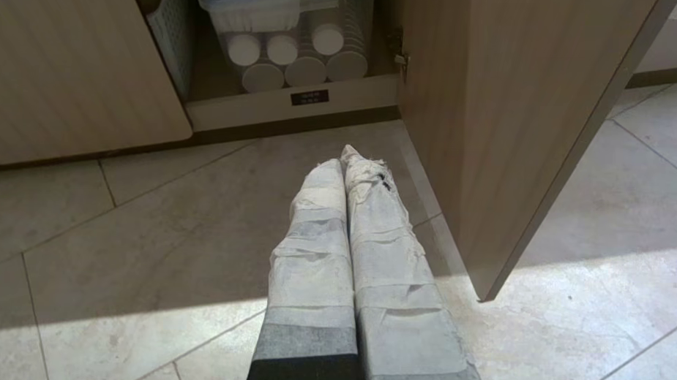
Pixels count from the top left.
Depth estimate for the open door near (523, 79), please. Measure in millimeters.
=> 463 millimeters
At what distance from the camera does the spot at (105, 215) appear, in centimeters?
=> 88.2 centimeters
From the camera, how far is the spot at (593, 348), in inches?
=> 27.8 inches
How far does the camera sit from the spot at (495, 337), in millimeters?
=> 718 millimeters
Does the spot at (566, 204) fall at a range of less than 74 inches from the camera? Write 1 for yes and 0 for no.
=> 1
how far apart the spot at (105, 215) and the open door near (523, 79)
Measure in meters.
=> 0.772 meters
